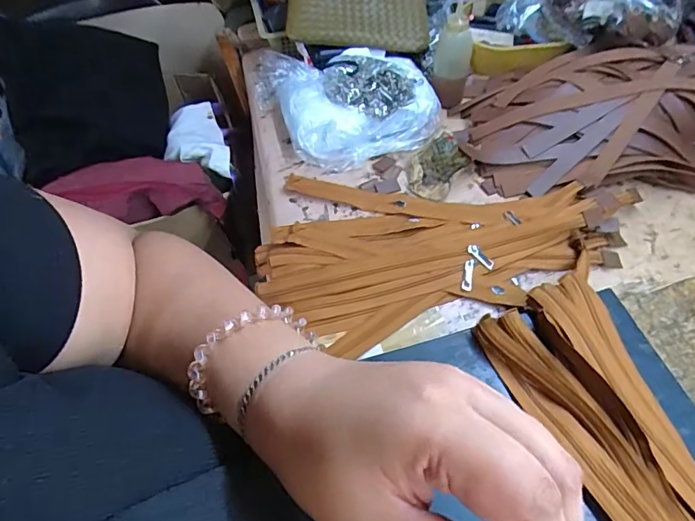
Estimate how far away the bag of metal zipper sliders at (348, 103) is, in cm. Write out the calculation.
Edge pixels: (257, 103), (437, 96)
Actual span ~ 24.4 cm
Span in the image = sqrt((437 - 257)**2 + (103 - 96)**2) = 180 px
Focal length ~ 480 px
Depth = focal length * actual span / span in the image = 480 * 24.4 / 180 = 65.1 cm
